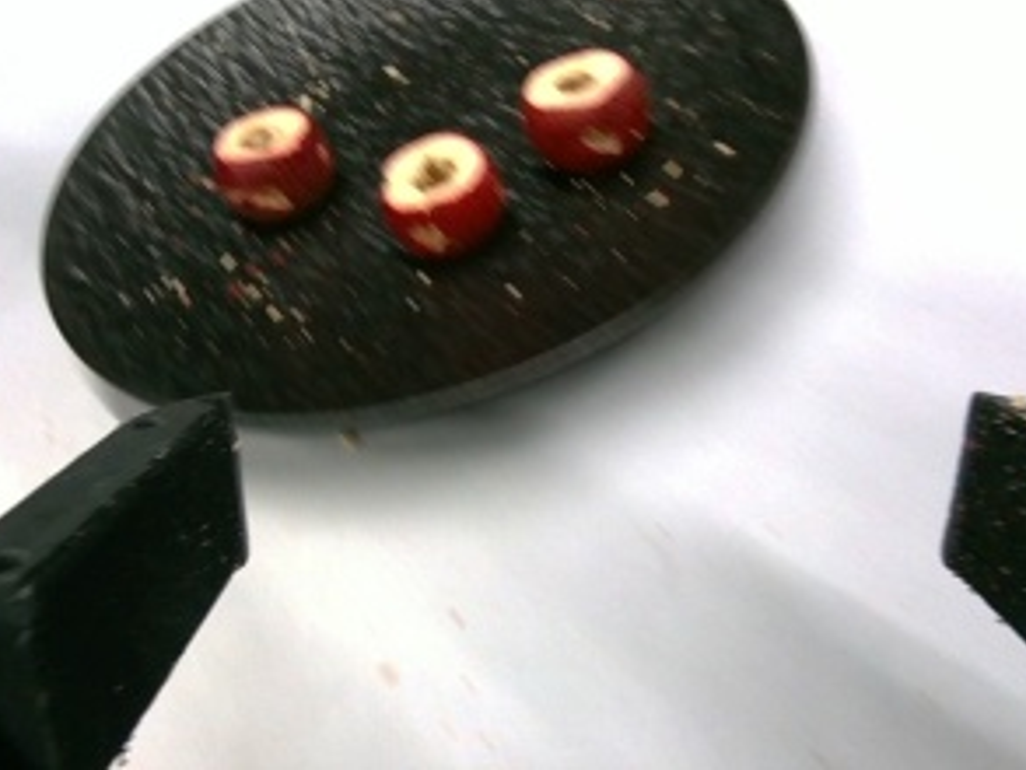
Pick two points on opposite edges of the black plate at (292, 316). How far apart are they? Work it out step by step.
True size ≈ 19.5 cm
Edge pixels: (56, 320), (794, 25)
Size in the image = sqrt((794 - 56)^2 + (320 - 25)^2) = 795 px
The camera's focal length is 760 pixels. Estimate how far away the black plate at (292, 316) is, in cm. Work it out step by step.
Distance = focal length * true size / size in the image = 760 * 19.5 / 795 = 18.6 cm
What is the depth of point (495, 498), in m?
0.155
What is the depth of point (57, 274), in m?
0.194
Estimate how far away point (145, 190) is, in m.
0.219
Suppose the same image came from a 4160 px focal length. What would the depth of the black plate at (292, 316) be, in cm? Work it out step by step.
Distance = focal length * true size / size in the image = 4160 * 19.5 / 795 = 102.0 cm
